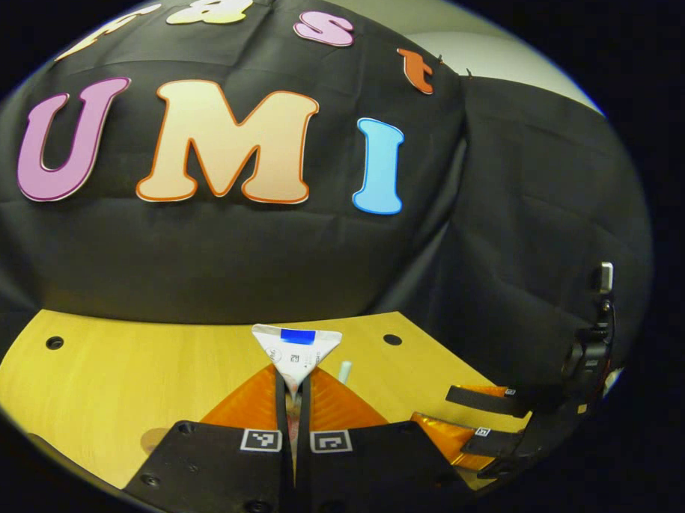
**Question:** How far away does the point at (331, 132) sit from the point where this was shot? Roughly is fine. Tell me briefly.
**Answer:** Maybe 0.48 metres.

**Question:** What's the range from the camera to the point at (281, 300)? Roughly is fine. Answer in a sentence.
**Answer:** I'd estimate 0.56 metres.

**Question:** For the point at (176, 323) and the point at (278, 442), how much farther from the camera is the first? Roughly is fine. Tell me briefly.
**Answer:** Around 0.38 metres, I think.

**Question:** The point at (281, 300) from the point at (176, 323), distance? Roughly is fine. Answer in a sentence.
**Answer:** I'd say 0.27 metres.

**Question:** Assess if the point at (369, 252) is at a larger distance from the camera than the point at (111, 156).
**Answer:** Yes

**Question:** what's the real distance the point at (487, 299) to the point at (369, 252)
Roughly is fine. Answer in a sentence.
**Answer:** It's about 0.47 metres.

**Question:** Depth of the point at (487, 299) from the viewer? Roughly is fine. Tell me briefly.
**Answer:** Roughly 0.70 metres.

